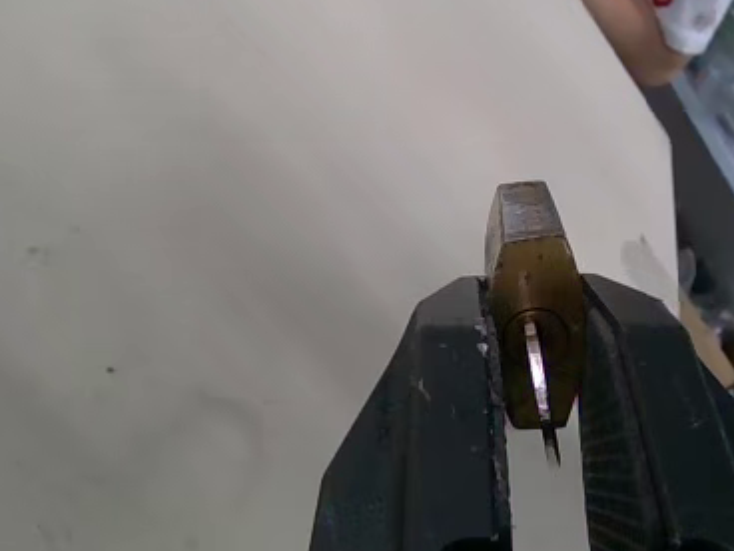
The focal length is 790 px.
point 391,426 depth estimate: 0.072m
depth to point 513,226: 0.100m
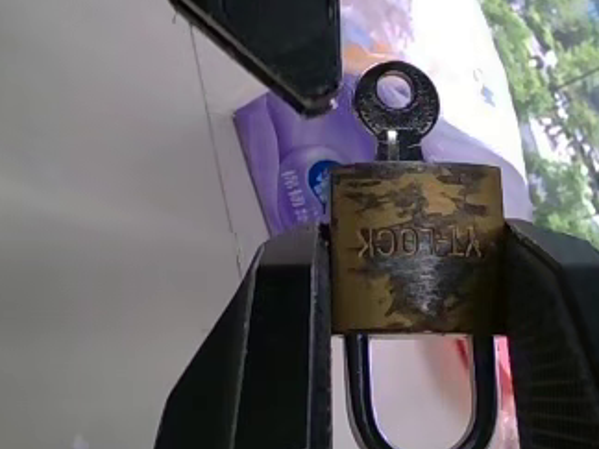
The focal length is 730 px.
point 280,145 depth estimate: 0.314m
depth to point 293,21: 0.108m
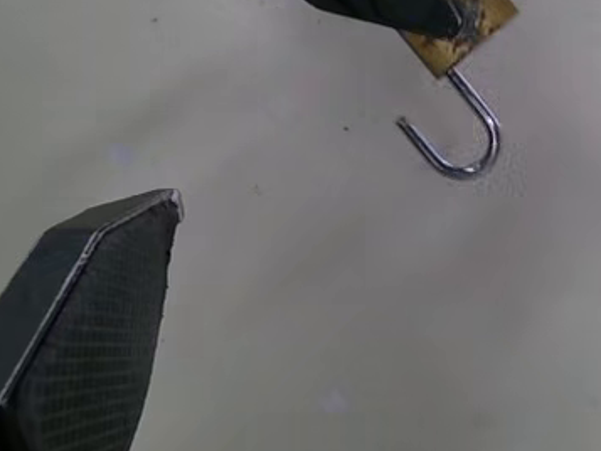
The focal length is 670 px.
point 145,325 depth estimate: 0.088m
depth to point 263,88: 0.192m
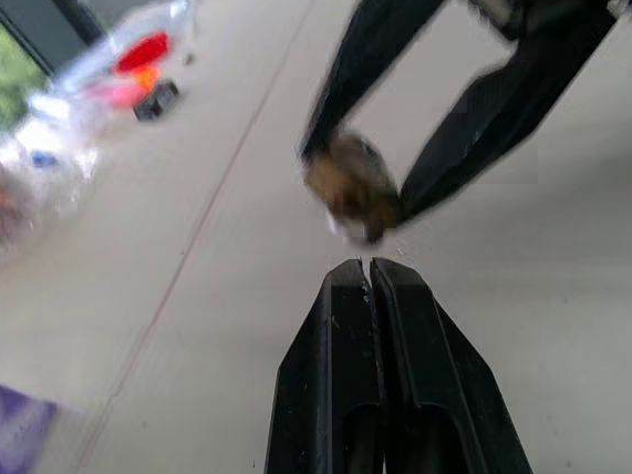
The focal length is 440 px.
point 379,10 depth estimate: 0.096m
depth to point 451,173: 0.108m
